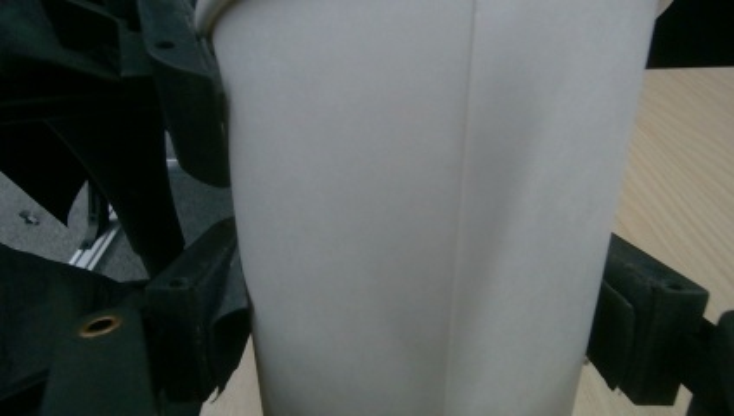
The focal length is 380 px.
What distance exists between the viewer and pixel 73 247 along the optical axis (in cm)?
102.5

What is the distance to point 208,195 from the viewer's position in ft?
3.936

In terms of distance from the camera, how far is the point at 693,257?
23.1 centimetres

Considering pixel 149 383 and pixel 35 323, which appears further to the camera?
pixel 35 323

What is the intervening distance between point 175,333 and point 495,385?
5.5 centimetres

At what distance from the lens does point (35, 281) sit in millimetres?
291

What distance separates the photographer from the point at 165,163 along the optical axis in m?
0.380

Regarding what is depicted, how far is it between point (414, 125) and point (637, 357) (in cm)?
6.0

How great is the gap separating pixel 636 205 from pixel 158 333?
0.991 ft

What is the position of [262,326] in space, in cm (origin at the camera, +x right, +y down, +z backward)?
(-1.9, 2.2, -6.9)

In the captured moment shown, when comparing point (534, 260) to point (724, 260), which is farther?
point (724, 260)

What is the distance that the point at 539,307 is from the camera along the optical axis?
0.061 m

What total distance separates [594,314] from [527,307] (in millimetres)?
25

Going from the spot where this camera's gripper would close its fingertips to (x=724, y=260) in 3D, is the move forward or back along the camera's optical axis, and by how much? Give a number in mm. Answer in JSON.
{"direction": "forward", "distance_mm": 117}

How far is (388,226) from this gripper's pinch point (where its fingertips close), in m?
0.059

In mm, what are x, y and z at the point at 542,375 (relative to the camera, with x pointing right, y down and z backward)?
(31, 30, -66)

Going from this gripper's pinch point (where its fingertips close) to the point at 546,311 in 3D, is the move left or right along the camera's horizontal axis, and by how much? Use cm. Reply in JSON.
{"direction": "right", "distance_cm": 2.1}

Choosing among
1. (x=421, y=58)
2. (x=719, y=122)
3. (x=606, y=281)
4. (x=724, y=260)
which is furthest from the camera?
(x=719, y=122)

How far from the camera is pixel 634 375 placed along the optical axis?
0.225 ft

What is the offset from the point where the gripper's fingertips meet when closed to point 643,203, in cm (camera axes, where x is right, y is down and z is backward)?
(18.7, -0.9, -15.2)

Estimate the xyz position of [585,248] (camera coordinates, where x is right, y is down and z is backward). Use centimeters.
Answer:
(3.7, 0.7, -6.4)

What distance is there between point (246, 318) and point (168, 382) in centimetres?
1.7

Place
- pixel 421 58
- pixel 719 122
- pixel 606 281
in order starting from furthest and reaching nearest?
pixel 719 122, pixel 606 281, pixel 421 58

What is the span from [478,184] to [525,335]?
2.8 cm

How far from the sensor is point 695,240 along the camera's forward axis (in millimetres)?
241

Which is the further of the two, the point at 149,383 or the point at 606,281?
the point at 606,281

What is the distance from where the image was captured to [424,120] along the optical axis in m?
0.049
